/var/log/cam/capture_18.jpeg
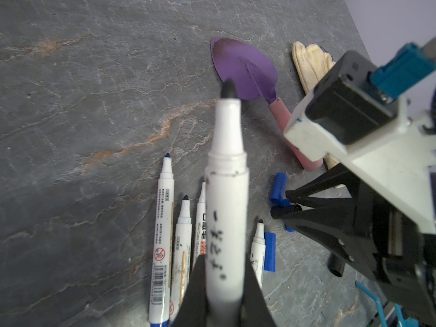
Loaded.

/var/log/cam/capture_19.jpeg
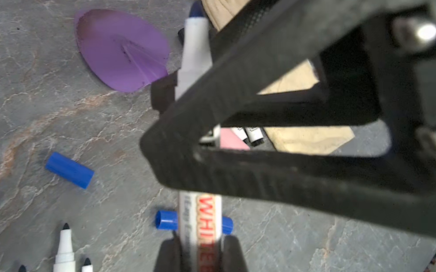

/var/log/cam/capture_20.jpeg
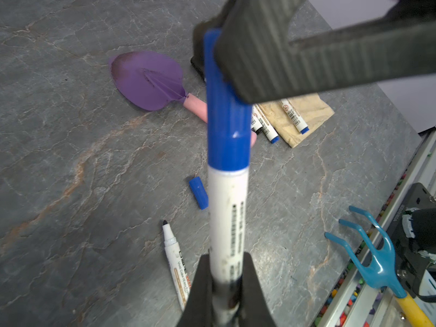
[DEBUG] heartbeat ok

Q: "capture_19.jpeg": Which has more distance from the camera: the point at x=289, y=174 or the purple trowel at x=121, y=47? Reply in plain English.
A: It's the purple trowel at x=121, y=47.
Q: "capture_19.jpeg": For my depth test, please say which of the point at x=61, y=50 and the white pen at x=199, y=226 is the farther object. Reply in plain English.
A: The point at x=61, y=50, it's more distant.
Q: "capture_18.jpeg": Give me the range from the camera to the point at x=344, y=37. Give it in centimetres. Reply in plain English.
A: Depth: 45.8cm.
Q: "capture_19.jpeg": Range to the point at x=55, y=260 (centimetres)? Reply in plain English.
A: I'd estimate 20.5cm.
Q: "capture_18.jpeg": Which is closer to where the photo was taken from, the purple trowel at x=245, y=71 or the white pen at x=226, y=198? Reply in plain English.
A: The white pen, it seems.
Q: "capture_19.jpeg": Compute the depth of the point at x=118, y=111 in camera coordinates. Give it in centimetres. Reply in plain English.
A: I'd say 26.3cm.
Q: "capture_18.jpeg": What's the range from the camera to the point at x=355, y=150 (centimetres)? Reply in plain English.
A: Maybe 9.2cm.
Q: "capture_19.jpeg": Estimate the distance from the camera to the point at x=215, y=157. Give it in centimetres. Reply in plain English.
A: It's about 7.7cm away.
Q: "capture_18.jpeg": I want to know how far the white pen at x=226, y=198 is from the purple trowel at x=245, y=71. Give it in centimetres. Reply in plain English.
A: Straight line: 20.8cm.
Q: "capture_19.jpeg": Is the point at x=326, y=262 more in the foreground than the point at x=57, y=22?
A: no
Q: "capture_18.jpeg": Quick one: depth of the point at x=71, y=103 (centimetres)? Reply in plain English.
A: Maybe 15.3cm.
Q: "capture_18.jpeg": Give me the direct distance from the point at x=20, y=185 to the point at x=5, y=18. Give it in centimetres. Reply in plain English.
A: I'd say 13.0cm.
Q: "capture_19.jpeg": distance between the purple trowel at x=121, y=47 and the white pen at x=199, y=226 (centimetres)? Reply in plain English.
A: My estimate is 21.0cm.
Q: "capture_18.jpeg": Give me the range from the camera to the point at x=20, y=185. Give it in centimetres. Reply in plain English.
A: About 12.7cm from the camera.
